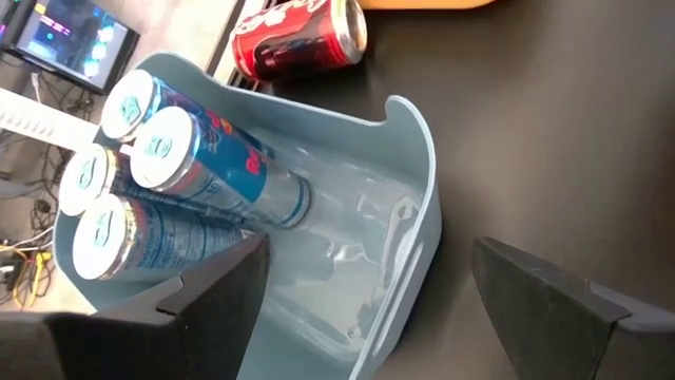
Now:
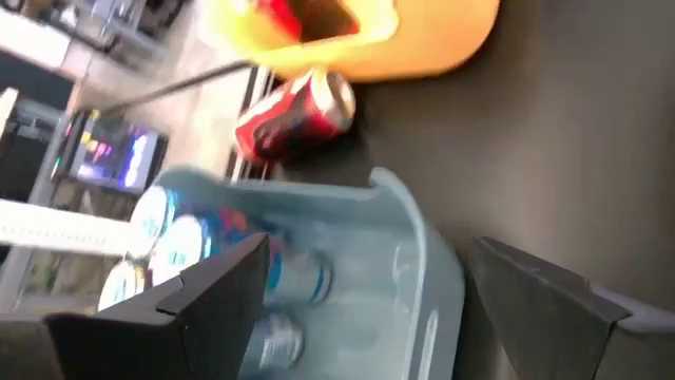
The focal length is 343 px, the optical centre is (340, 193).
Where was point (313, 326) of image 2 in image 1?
[279, 249]
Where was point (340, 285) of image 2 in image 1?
[315, 214]
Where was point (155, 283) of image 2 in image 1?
[132, 169]
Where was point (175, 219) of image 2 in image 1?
[161, 108]
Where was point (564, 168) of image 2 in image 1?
[557, 145]
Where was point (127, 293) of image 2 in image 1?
[94, 179]
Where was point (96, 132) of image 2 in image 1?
[53, 6]
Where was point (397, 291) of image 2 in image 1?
[370, 229]
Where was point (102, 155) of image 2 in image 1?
[59, 35]
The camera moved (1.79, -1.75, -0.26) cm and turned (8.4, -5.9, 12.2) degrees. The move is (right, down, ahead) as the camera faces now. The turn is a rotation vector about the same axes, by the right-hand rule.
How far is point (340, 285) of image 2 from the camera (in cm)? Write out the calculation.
Match in image 1: (315, 214)
Lens distortion: small
Corrected for the turn = (315, 214) rotated by (-8.4, 5.9, -12.2) degrees = (361, 266)
Disparity in x = 361 − 340 = 21 px
Pixels from centre = 361 − 340 = 21 px
Depth = (focal length × move right − pixels from centre × move ahead) / disparity = (343 × 1.79 − 21 × (-0.26)) / 21 = (613.97 − (-5.46)) / 21 = 619.43 / 21 = 29.5 cm
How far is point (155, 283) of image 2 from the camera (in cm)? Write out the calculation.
Match in image 1: (132, 169)
Lens distortion: small
Corrected for the turn = (132, 169) rotated by (-8.4, 5.9, -12.2) degrees = (181, 258)
Disparity in x = 181 − 155 = 26 px
Pixels from centre = 181 − 340 = -159 px
Depth = (focal length × move right − pixels from centre × move ahead) / disparity = (343 × 1.79 − (-159) × (-0.26)) / 26 = (613.97 − 41.34) / 26 = 572.63 / 26 = 22.0 cm
